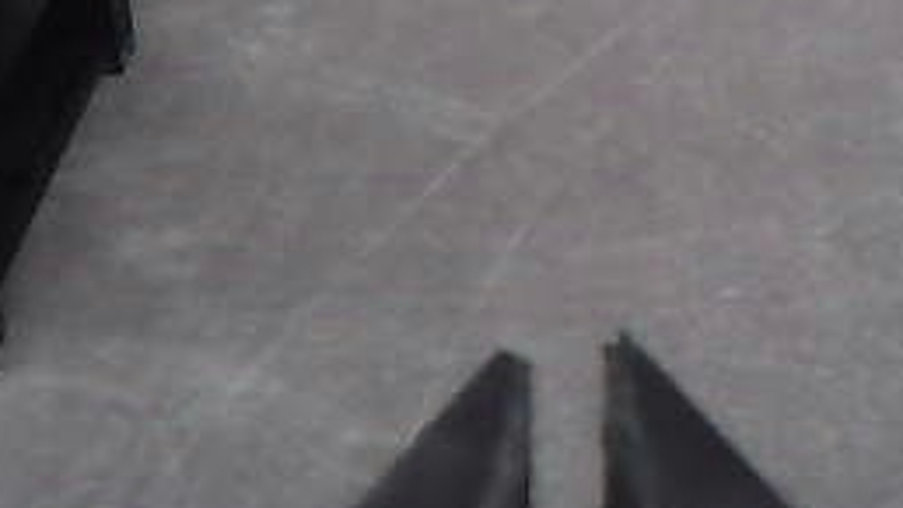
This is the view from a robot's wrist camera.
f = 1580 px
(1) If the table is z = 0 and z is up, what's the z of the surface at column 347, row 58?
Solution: 0.0cm.
